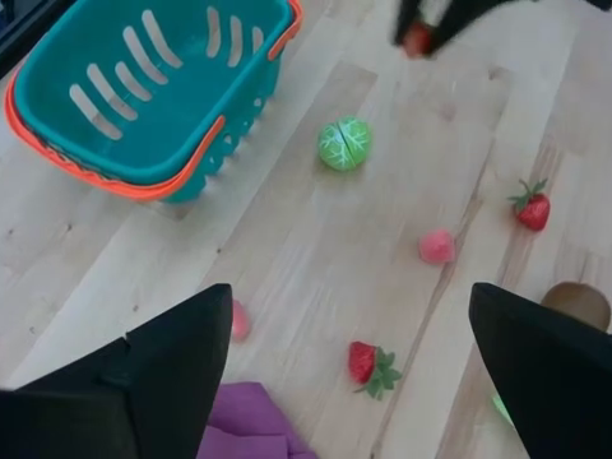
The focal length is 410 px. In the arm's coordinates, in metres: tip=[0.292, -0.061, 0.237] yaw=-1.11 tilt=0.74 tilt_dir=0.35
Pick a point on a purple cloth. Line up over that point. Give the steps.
Purple cloth: at (247, 432)
Spot straight below the gripper: (304, 370)
Error right in the picture ≈ -0.042 m
Error up in the picture ≈ -0.045 m
Picture right, in the arm's axes = (cos(yaw), sin(yaw)) = (cos(-1.11), sin(-1.11)) = (0.445, -0.896)
Picture up, in the arm's axes = (-sin(yaw), cos(yaw)) = (0.896, 0.445)
Move = error right × picture right + error up × picture up = -0.042 × (0.445, -0.896) + (-0.045) × (0.896, 0.445) = (-0.059, 0.018) m
New position = tip + move = (0.292, -0.061) + (-0.059, 0.018) = (0.233, -0.043) m
Distance to move = √((-0.059)² + 0.018²) = 0.062 m
Already lined up (within 0.02 m)? 0.062 ≥ 0.02, so no
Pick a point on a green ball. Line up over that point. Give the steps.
Green ball: at (344, 139)
Spot straight below the gripper: (304, 370)
Error right in the picture ≈ 0.033 m
Error up in the picture ≈ 0.197 m
Picture right, in the arm's axes = (cos(yaw), sin(yaw)) = (cos(-1.11), sin(-1.11)) = (0.445, -0.896)
Picture up, in the arm's axes = (-sin(yaw), cos(yaw)) = (0.896, 0.445)
Move = error right × picture right + error up × picture up = 0.033 × (0.445, -0.896) + 0.197 × (0.896, 0.445) = (0.191, 0.058) m
New position = tip + move = (0.292, -0.061) + (0.191, 0.058) = (0.483, -0.003) m
Distance to move = √(0.191² + 0.058²) = 0.200 m
Already lined up (within 0.02 m)? 0.200 ≥ 0.02, so no
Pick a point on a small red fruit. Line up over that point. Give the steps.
Small red fruit: at (532, 204)
Spot straight below the gripper: (304, 370)
Error right in the picture ≈ 0.207 m
Error up in the picture ≈ 0.142 m
Picture right, in the arm's axes = (cos(yaw), sin(yaw)) = (cos(-1.11), sin(-1.11)) = (0.445, -0.896)
Picture up, in the arm's axes = (-sin(yaw), cos(yaw)) = (0.896, 0.445)
Move = error right × picture right + error up × picture up = 0.207 × (0.445, -0.896) + 0.142 × (0.896, 0.445) = (0.219, -0.122) m
New position = tip + move = (0.292, -0.061) + (0.219, -0.122) = (0.511, -0.183) m
Distance to move = √(0.219² + (-0.122)²) = 0.251 m
Already lined up (within 0.02 m)? 0.251 ≥ 0.02, so no
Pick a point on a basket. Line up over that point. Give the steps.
Basket: at (140, 88)
Spot straight below the gripper: (304, 370)
Error right in the picture ≈ -0.172 m
Error up in the picture ≈ 0.276 m
Picture right, in the arm's axes = (cos(yaw), sin(yaw)) = (cos(-1.11), sin(-1.11)) = (0.445, -0.896)
Picture up, in the arm's axes = (-sin(yaw), cos(yaw)) = (0.896, 0.445)
Move = error right × picture right + error up × picture up = -0.172 × (0.445, -0.896) + 0.276 × (0.896, 0.445) = (0.171, 0.277) m
New position = tip + move = (0.292, -0.061) + (0.171, 0.277) = (0.463, 0.216) m
Distance to move = √(0.171² + 0.277²) = 0.326 m
Already lined up (within 0.02 m)? 0.326 ≥ 0.02, so no
